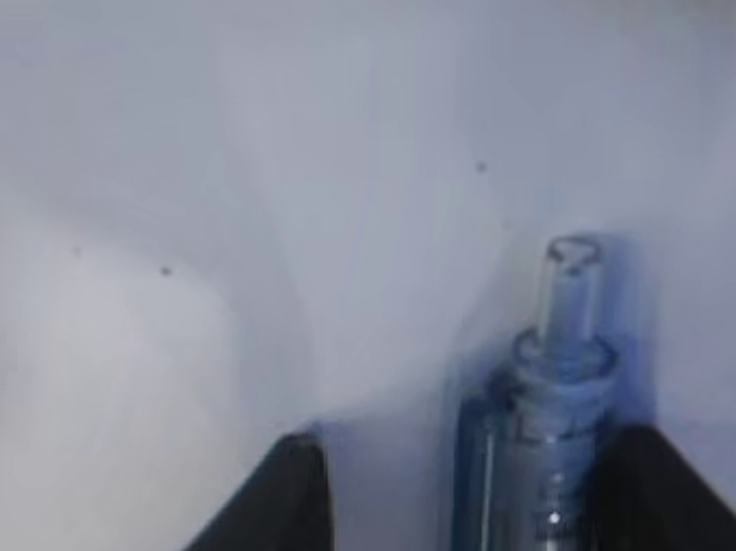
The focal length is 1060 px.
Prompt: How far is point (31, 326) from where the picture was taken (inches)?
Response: 4.8

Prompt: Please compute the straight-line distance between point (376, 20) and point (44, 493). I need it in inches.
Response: 2.7

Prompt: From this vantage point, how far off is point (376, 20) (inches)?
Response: 4.0

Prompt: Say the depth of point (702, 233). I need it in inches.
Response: 4.1

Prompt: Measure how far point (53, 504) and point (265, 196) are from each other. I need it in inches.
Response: 1.9

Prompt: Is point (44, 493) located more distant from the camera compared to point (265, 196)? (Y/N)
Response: Y

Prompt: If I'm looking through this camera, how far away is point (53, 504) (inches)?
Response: 5.2

